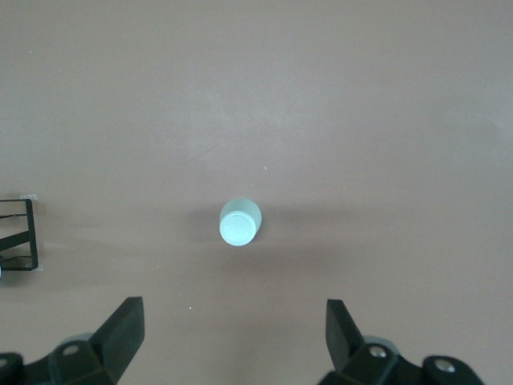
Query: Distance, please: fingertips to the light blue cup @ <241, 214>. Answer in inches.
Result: The light blue cup @ <241, 214> is 12.6 inches away.
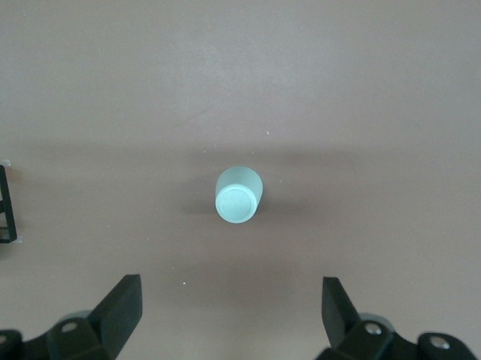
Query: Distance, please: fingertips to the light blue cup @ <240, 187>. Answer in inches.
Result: The light blue cup @ <240, 187> is 10.1 inches away.
